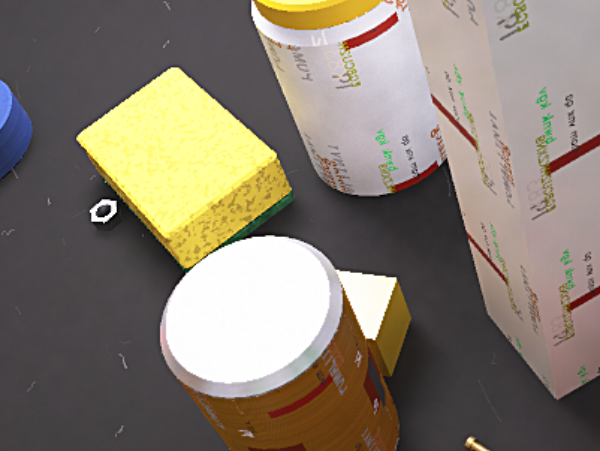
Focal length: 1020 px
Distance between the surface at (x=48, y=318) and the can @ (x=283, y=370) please Approx. 0.241 meters
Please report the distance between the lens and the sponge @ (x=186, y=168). Approx. 0.554 meters
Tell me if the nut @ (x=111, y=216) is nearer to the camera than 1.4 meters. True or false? True
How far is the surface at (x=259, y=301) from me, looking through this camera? Approx. 0.388 meters
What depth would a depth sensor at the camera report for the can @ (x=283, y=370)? Approx. 0.366 meters
